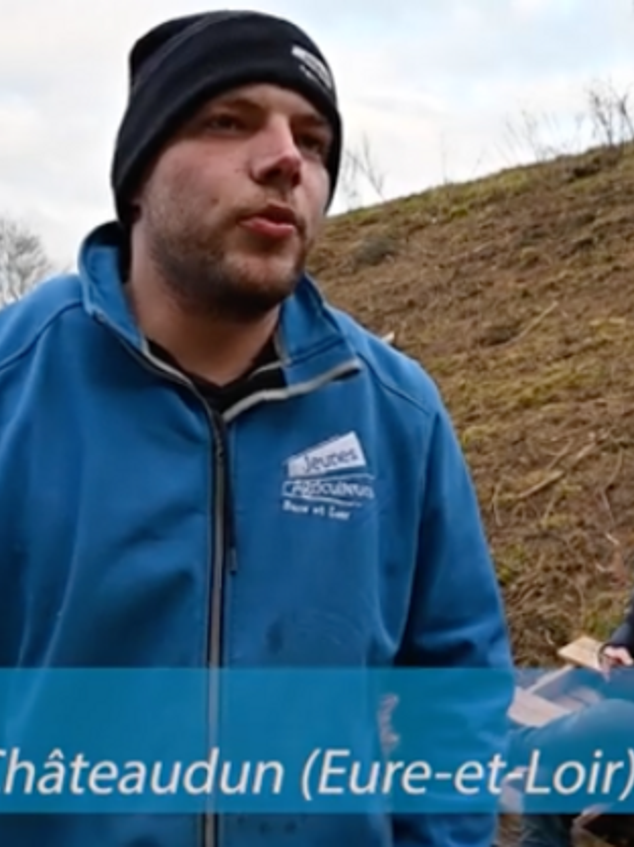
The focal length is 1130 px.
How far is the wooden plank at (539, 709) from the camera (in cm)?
359.4
